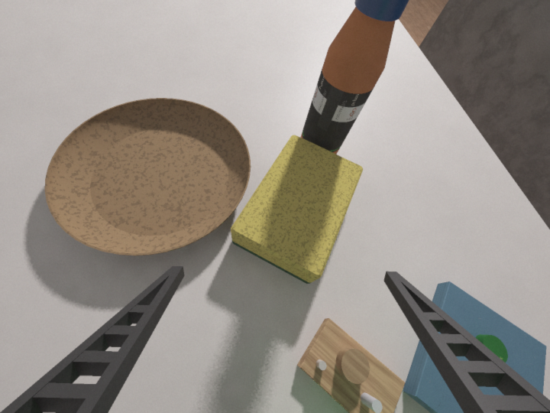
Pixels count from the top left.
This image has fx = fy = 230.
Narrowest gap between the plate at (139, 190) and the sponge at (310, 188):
0.7 cm
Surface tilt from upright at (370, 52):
18°
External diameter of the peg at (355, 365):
1.9 cm
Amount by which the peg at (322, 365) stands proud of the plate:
0.6 cm
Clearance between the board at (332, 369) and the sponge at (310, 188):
2.7 cm
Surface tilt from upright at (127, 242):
57°
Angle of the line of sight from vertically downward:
28°
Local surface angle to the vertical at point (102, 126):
44°
